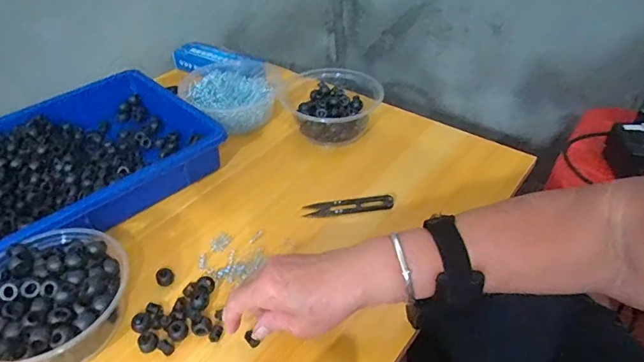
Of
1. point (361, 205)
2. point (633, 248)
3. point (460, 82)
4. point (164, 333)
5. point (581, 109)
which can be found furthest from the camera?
point (460, 82)

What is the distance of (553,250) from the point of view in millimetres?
331

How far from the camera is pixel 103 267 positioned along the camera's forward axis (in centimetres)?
40.9

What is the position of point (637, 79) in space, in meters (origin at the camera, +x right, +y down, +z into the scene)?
(0.555, -0.179, 0.818)

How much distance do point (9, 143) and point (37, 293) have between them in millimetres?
269

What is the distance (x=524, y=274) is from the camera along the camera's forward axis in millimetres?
343

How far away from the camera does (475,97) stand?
1.03 m

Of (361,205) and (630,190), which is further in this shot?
(361,205)

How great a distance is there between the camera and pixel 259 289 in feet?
1.16

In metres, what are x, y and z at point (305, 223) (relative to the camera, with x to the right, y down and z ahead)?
(-0.019, 0.048, 0.525)

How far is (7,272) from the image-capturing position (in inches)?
15.71

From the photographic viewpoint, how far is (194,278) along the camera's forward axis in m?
0.47

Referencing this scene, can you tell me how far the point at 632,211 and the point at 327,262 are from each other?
0.718ft

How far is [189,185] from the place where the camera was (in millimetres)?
569

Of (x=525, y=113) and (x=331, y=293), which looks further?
(x=525, y=113)

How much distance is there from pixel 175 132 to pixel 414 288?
0.42m

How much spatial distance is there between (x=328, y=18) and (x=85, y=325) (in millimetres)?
859

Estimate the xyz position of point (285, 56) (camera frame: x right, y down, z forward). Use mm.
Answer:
(-86, -291, 1088)

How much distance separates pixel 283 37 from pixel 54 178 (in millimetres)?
648

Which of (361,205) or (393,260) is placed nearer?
(393,260)

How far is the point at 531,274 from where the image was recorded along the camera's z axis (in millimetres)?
343

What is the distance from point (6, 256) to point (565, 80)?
920 mm

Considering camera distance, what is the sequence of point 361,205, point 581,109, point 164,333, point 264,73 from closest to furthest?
point 164,333
point 361,205
point 264,73
point 581,109
